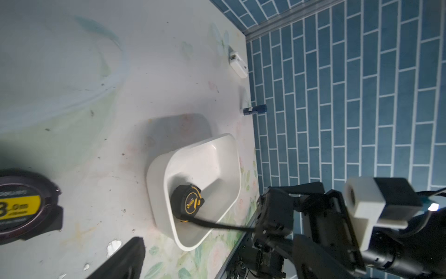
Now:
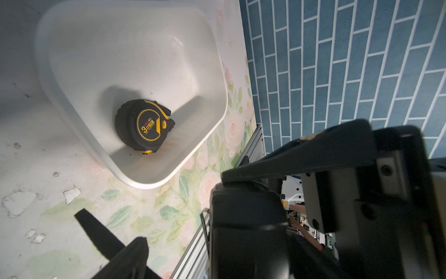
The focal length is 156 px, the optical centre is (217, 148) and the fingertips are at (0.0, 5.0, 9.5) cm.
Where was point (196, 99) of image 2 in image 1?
[217, 181]
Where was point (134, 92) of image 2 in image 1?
[183, 178]
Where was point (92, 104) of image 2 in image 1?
[165, 187]
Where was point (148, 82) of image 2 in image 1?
[191, 171]
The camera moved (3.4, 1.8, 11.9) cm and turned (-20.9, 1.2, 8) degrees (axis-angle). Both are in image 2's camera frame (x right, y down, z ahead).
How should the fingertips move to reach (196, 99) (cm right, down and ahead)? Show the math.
Same point in image 1: (217, 181)
Lens distortion: small, but non-square pixels can throw off triangulation
Estimated depth ≈ 31.7 cm
Right of the camera ≈ -4.3 cm
Down from the camera ≈ -9.4 cm
Offset = (right, down, depth) - fingertips = (-4.3, -9.4, 31.7) - (0.0, 5.0, 9.5) = (-4.3, -14.4, 22.2) cm
Between the fingers? no
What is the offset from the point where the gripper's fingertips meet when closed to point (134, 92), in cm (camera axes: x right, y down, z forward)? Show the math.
Same point in image 1: (183, 178)
Lens distortion: small
With the camera's turn undone = (183, 178) rotated by (20.9, -1.2, -8) degrees = (180, 125)
Shift in x = 180 - 134 = 46 px
Pixels from centre = 180 - 217 = -37 px
Depth = (focal length × move right - pixels from centre × move ahead) / shift = (156 × 3.4 - (-37) × 11.9) / 46 = (530.4 - (-440.3)) / 46 = 970.7 / 46 = 21.1 cm
Right of the camera ≈ -11.3 cm
Down from the camera ≈ -7.2 cm
Offset = (right, down, depth) - fingertips = (-11.3, -7.2, 21.1) - (0.0, 5.0, 9.5) = (-11.3, -12.2, 11.6) cm
Between the fingers? no
